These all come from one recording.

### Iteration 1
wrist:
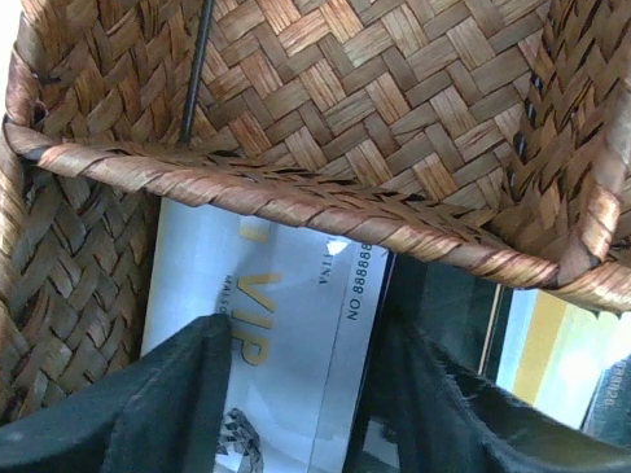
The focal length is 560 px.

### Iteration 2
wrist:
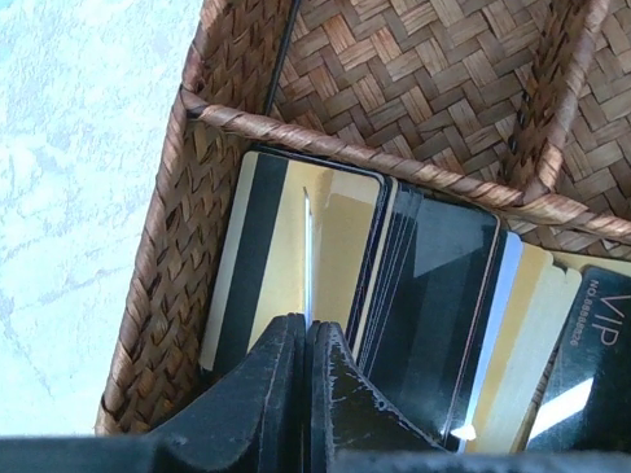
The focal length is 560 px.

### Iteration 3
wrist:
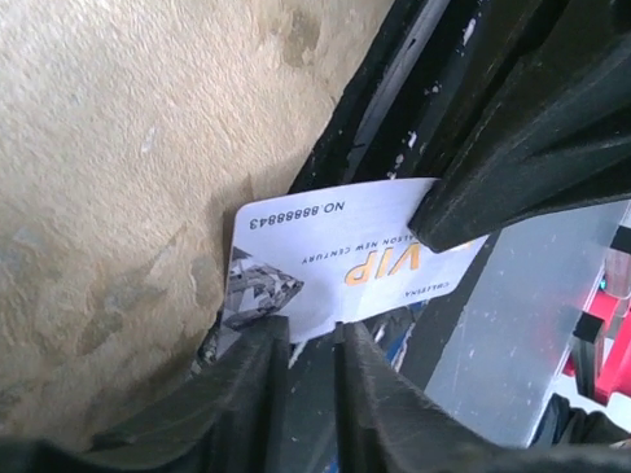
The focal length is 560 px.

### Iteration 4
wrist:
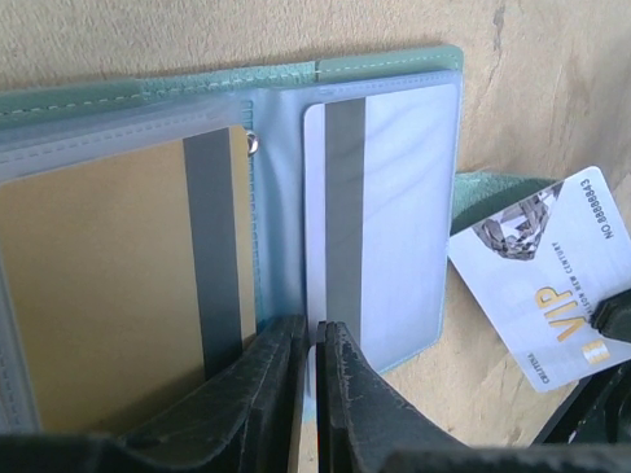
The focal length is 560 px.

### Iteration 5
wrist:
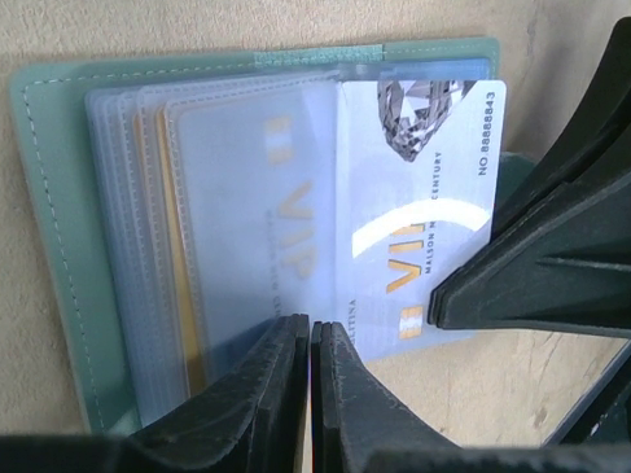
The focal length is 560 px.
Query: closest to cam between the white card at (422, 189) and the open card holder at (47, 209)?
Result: The open card holder.
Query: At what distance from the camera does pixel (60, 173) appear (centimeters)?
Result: 12.4cm.
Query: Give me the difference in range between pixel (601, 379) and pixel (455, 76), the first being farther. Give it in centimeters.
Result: 17.4cm.
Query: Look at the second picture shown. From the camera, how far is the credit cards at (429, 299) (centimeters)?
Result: 19.2cm.
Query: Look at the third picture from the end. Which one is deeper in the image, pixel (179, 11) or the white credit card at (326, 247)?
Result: The white credit card at (326, 247).
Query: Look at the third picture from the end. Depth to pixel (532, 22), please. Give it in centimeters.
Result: 11.1cm.
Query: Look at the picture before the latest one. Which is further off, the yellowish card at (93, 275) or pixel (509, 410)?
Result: Pixel (509, 410).
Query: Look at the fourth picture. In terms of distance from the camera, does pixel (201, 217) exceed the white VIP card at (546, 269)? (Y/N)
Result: N.
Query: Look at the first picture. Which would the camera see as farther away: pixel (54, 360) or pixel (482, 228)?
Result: Pixel (482, 228).
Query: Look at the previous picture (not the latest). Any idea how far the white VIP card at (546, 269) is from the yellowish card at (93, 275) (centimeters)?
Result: 14.7cm.
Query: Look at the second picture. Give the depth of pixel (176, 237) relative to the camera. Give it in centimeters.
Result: 16.8cm.
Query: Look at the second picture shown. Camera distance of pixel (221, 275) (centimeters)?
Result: 21.3cm.
